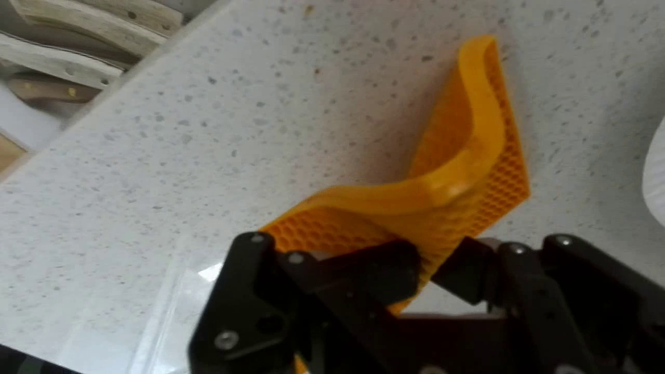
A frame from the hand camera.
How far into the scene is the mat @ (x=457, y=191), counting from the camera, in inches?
5.4 inches
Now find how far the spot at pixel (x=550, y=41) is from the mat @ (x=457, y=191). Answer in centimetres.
7.8 centimetres
